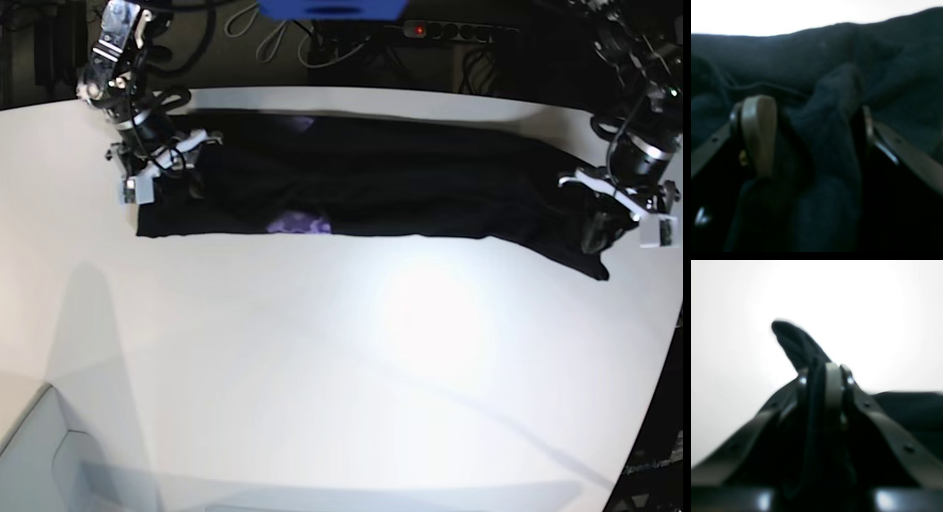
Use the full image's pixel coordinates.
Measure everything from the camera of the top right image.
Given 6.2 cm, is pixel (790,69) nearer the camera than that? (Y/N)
N
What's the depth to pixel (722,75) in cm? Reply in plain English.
It's 12.5 cm away.
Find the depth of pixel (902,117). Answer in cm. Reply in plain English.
Estimated at 11.0 cm.
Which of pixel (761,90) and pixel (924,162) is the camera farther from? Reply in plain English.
That would be pixel (761,90).
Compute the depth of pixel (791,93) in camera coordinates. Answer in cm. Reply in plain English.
It's about 11.7 cm away.
